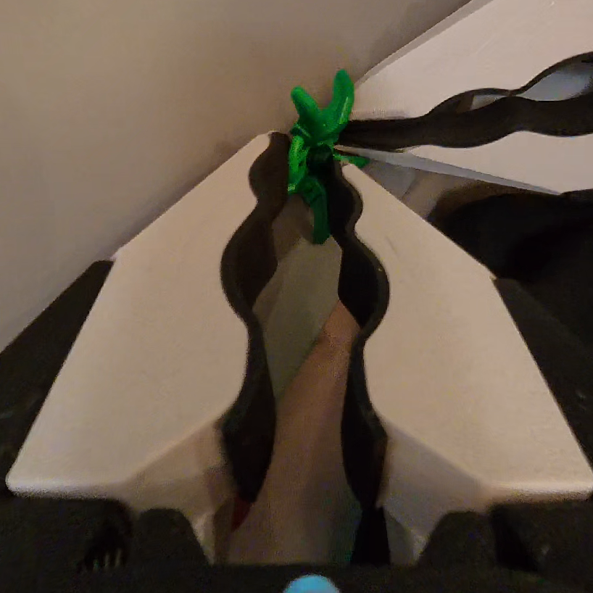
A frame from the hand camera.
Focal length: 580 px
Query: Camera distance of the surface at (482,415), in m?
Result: Maybe 0.074 metres.
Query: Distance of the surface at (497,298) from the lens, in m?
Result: Roughly 0.090 metres.
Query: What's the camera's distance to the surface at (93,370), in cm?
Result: The camera is 8.1 centimetres from the surface at (93,370).
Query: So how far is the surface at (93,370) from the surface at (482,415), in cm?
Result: Just about 5.0 centimetres.
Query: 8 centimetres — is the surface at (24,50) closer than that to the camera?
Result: nope
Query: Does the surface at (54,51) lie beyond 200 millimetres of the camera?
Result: nope
